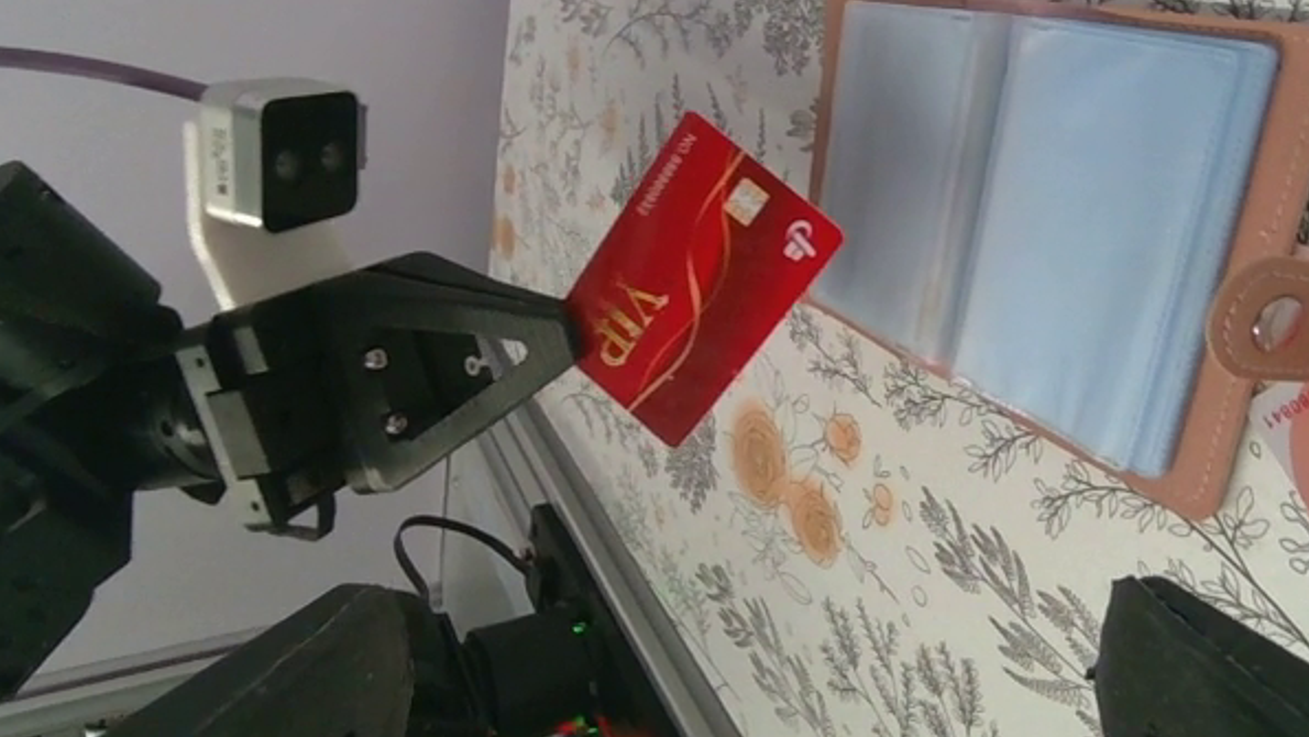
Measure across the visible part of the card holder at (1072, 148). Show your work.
Physical size ≈ 10.2 cm
Opposite edges: (1069, 449), (1110, 9)
Size in the image = √((1110 - 1069)² + (449 - 9)²) = 442 px
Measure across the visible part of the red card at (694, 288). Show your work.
Physical size ≈ 5.3 cm
Opposite edges: (614, 225), (762, 342)
Size in the image = √((762 - 614)² + (342 - 225)²) = 189 px
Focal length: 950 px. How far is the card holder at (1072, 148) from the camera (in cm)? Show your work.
Distance = focal length · physical size / size in the image = 950 · 10.2 / 442 = 21.9 cm
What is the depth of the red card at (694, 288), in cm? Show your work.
Distance = focal length · physical size / size in the image = 950 · 5.3 / 189 = 26.6 cm
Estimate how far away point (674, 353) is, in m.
0.264
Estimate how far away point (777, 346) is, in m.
0.351
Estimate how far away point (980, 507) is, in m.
0.266
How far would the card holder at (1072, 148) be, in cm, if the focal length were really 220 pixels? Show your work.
Distance = focal length · physical size / size in the image = 220 · 10.2 / 442 = 5.1 cm
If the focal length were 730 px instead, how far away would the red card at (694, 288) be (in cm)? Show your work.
Distance = focal length · physical size / size in the image = 730 · 5.3 / 189 = 20.5 cm
